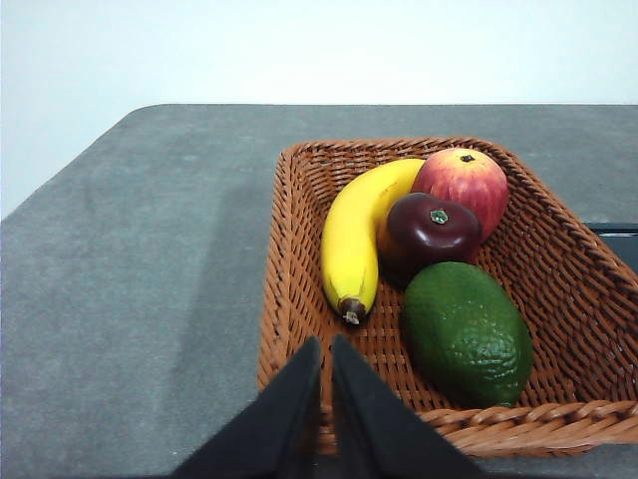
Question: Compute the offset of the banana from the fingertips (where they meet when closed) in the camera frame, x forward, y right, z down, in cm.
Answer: 17.2, 1.7, -3.3

